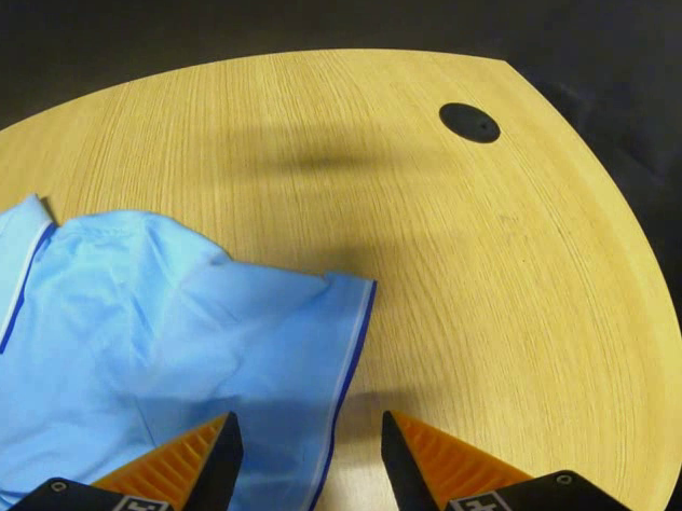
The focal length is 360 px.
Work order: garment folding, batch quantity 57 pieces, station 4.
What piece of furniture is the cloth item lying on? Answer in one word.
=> Table
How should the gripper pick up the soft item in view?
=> Pinch an edge and lift gently
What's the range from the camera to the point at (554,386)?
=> 16.0cm
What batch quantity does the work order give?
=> 57 pieces
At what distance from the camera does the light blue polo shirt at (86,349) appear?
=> 13.5cm
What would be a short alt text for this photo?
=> Robot gripper above blue fabric on a table
